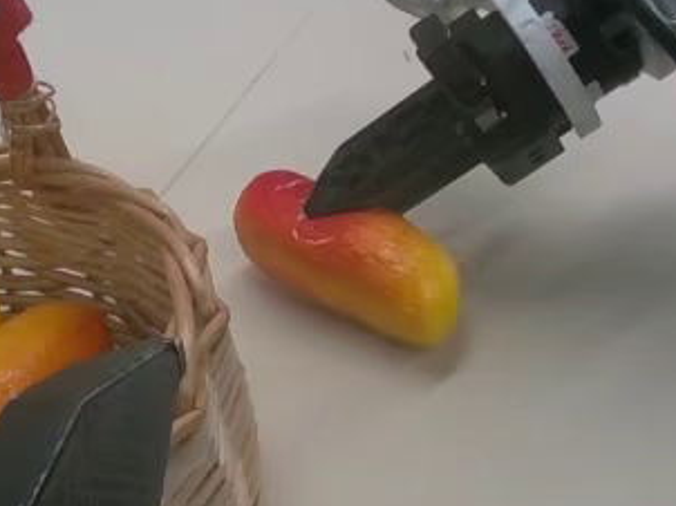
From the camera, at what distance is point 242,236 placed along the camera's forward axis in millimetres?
391

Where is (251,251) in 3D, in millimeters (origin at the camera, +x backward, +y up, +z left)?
(-385, 0, 37)

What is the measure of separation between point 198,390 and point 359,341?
165mm

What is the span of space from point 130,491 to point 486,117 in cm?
26.4

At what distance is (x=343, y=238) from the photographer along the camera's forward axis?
357mm

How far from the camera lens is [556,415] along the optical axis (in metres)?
0.32

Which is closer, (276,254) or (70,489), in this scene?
(70,489)

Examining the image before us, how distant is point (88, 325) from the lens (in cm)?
29.5

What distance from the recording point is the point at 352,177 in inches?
14.14

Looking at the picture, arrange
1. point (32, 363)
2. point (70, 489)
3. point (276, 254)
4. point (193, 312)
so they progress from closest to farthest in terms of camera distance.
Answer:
point (70, 489), point (193, 312), point (32, 363), point (276, 254)

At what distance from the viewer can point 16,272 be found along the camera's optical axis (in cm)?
32.4

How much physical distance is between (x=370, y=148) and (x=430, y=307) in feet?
0.23

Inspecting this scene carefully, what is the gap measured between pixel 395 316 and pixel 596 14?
0.13m

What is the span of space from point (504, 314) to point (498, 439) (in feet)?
0.21

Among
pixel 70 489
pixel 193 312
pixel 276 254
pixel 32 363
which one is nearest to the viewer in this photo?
pixel 70 489

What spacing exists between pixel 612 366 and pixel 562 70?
0.11 metres

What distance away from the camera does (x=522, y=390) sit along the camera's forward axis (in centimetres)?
32.5

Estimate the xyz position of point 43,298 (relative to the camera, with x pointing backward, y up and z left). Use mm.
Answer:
(-322, -17, 105)

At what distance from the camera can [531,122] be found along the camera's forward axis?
1.057 ft

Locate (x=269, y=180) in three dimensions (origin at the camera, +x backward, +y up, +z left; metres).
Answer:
(-0.394, 0.032, 0.030)

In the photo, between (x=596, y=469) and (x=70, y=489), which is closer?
(x=70, y=489)

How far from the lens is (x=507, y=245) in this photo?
15.32 inches
